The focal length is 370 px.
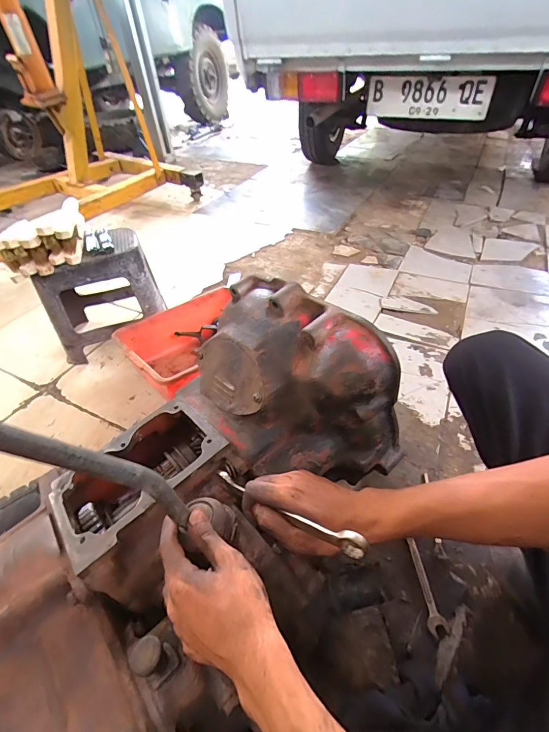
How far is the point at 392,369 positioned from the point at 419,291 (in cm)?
95.6

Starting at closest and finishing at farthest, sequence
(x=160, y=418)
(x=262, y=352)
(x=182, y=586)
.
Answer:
(x=182, y=586) → (x=262, y=352) → (x=160, y=418)

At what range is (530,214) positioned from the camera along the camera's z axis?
1.675 meters

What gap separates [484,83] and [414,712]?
1.767m

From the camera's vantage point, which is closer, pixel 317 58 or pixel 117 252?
pixel 117 252

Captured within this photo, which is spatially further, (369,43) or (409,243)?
(409,243)

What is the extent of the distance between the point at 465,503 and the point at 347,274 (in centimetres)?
113.0

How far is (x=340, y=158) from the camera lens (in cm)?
257.8

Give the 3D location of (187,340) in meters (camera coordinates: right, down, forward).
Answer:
(-0.257, -0.075, 1.086)

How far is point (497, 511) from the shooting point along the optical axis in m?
0.330

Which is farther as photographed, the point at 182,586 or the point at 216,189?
the point at 216,189

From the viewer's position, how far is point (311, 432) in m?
0.466

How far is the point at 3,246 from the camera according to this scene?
0.835m

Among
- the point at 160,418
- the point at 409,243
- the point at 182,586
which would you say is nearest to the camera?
the point at 182,586

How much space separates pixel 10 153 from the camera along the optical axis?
216.6 centimetres

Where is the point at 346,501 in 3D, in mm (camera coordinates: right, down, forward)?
(72, 136, 366)

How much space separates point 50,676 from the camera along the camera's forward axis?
0.354m

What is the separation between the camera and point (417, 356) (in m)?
1.019

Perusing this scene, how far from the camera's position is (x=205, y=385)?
53.2 cm

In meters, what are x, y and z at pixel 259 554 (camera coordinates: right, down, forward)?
(-0.015, 0.192, 0.373)

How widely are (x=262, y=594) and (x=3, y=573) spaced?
0.967 feet

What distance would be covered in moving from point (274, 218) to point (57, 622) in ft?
5.448

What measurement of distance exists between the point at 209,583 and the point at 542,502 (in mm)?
292
